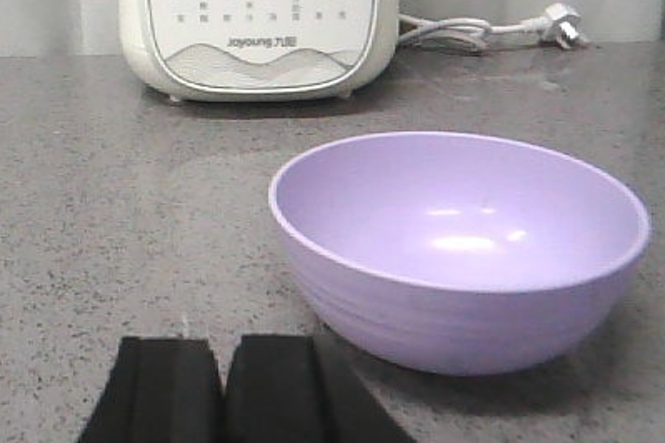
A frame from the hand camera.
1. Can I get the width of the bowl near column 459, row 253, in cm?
11.5 centimetres
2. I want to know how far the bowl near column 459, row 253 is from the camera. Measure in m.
0.366 metres
